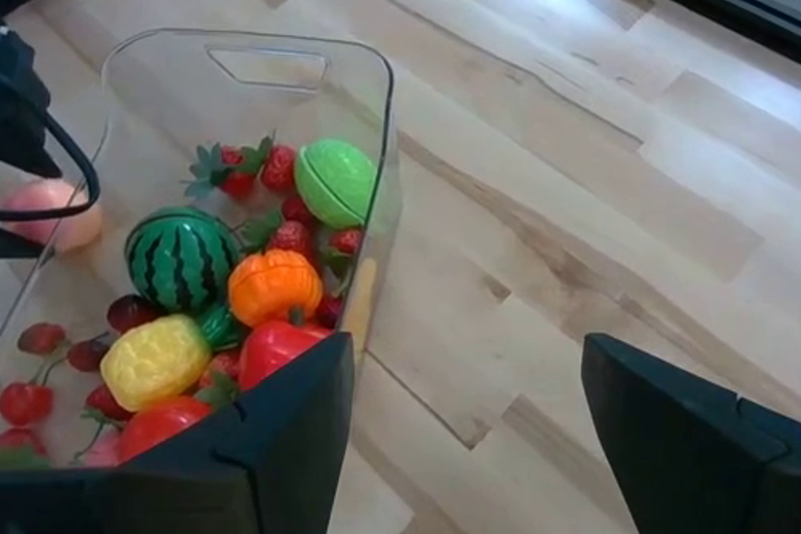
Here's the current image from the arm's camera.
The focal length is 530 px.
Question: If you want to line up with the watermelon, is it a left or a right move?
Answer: Left.

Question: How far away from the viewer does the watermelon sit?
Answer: 291 millimetres.

